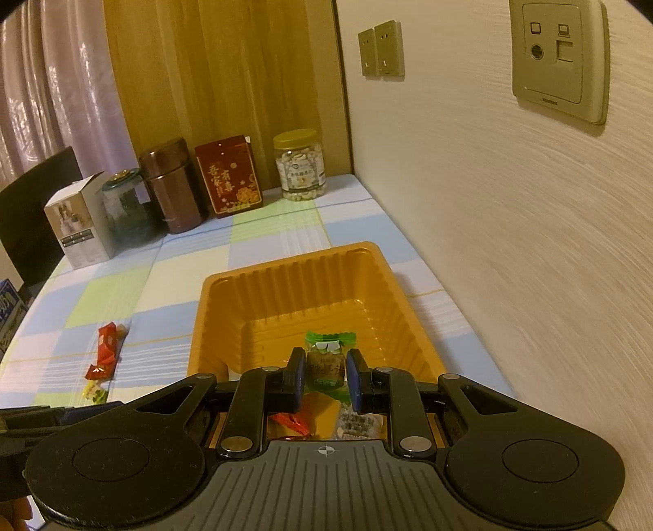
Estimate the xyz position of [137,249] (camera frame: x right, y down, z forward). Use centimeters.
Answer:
(-42.3, -7.5, 59.3)

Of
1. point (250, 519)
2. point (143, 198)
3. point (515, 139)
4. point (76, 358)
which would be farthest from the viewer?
point (143, 198)

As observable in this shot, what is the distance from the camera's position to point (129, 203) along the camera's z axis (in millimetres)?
546

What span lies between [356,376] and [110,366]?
0.391 m

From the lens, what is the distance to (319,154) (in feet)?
1.961

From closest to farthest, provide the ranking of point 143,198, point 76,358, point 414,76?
point 414,76
point 76,358
point 143,198

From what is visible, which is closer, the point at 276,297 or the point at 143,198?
the point at 276,297

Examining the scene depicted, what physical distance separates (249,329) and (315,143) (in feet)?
1.357

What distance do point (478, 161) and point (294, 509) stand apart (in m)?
0.298

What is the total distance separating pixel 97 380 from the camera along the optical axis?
32.2 cm

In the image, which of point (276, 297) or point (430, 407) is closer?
point (430, 407)

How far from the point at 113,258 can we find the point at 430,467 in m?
0.743

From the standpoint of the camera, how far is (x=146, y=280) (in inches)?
19.50

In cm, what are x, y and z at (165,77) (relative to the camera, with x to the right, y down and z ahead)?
(-34.6, -44.5, 48.4)

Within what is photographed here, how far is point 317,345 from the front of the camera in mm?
145

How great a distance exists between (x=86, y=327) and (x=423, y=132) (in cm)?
61.1

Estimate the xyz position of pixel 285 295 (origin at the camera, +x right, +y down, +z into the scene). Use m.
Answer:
(-0.049, 0.016, 0.371)

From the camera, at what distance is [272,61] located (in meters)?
0.521

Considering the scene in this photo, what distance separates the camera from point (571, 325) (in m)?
0.171

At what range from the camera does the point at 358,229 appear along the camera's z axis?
0.519m

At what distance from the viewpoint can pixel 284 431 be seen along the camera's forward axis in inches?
10.18

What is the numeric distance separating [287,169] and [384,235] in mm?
252

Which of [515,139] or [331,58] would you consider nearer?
[515,139]
